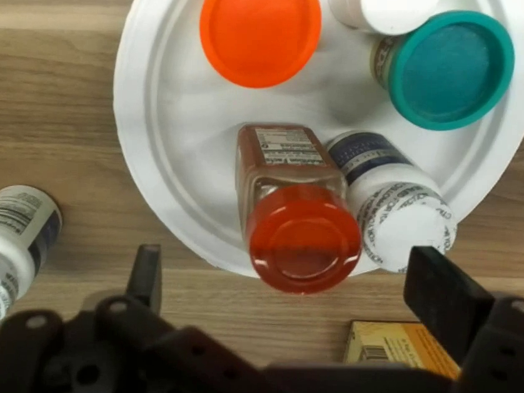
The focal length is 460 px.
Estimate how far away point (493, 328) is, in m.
0.10
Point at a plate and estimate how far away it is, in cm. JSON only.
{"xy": [181, 109], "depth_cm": 25.9}
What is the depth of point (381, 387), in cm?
9.0
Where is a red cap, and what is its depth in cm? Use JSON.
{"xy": [304, 233], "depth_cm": 17.1}
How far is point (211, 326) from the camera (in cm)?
33.3
